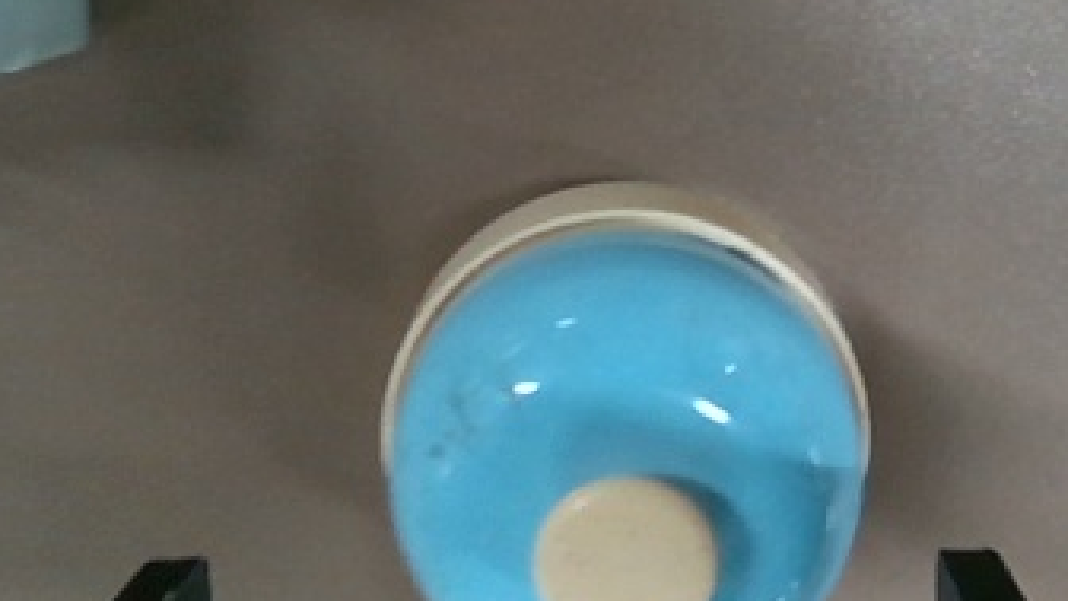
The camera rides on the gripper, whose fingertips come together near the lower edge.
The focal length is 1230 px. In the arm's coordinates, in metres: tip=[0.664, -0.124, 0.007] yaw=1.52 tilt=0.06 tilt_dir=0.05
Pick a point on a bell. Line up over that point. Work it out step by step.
Bell: at (624, 488)
Where the gripper would land: (574, 576)
Error right in the image ≈ 0.008 m
Error up in the image ≈ 0.025 m
Image right, in the arm's axes = (cos(yaw), sin(yaw)) = (cos(1.52), sin(1.52)) = (0.051, 0.999)
Image up, in the arm's axes = (-sin(yaw), cos(yaw)) = (-0.999, 0.051)
Move = error right · image right + error up · image up = 0.008 · (0.051, 0.999) + 0.025 · (-0.999, 0.051) = (-0.025, 0.009) m
Target = tip + move = (0.664, -0.124) + (-0.025, 0.009) = (0.639, -0.115) m
Distance to move = √((-0.025)² + 0.009²) = 0.027 m
Lined up before the move (within 0.02 m)? 0.027 ≥ 0.02, so no
